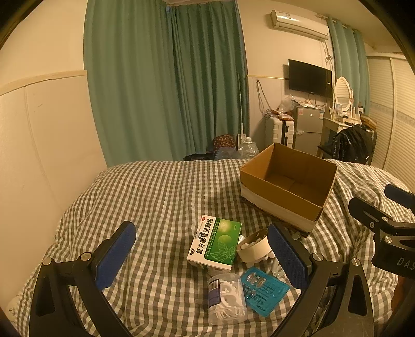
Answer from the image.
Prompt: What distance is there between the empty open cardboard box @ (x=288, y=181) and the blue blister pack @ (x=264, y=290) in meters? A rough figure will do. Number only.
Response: 0.3

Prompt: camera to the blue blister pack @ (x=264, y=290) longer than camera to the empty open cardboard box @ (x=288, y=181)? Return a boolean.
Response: false

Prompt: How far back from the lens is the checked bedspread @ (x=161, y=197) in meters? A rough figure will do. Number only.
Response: 0.5

